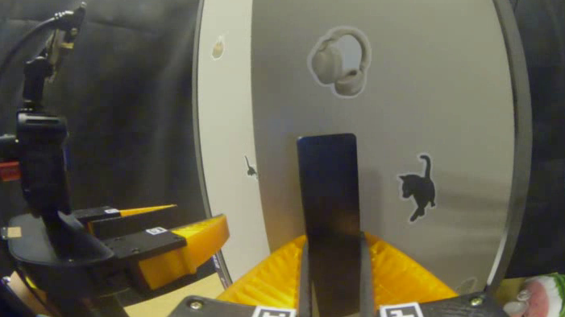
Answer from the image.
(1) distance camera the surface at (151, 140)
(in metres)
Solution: ~0.706 m
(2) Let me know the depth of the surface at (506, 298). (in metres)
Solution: ~0.451 m
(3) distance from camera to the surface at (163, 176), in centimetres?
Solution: ~72.7 cm
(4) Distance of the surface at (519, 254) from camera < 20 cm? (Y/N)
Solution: N
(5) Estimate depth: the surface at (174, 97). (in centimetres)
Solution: ~74.1 cm
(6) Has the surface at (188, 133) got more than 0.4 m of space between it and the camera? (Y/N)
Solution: Y
